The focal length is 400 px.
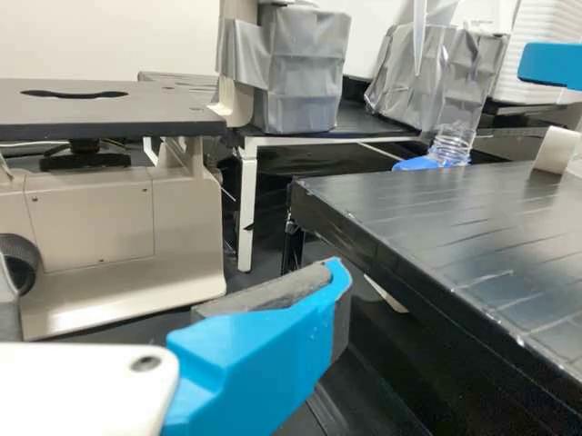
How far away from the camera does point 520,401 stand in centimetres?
14.6

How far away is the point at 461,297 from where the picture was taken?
0.166 metres

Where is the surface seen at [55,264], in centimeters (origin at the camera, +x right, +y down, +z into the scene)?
(-19.1, 3.8, 32.6)

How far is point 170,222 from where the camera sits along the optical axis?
1.177ft

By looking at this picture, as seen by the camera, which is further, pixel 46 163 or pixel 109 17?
pixel 109 17

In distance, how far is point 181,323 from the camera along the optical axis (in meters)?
0.353

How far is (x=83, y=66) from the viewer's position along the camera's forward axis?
2.877ft

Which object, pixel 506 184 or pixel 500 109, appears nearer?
pixel 506 184

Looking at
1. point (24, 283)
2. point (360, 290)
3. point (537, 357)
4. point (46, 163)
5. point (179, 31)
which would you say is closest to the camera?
point (537, 357)

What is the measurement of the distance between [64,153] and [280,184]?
15.07 inches

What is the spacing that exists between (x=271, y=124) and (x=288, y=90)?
0.036 metres

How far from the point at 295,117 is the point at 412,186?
150 millimetres

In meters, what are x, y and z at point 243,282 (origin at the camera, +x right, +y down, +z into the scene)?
(-0.050, 0.067, 0.418)

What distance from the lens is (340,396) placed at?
0.987 feet

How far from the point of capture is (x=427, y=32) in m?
0.430

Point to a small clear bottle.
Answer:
(452, 144)

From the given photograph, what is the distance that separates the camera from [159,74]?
2.608 feet

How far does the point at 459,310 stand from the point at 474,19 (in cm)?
40.5
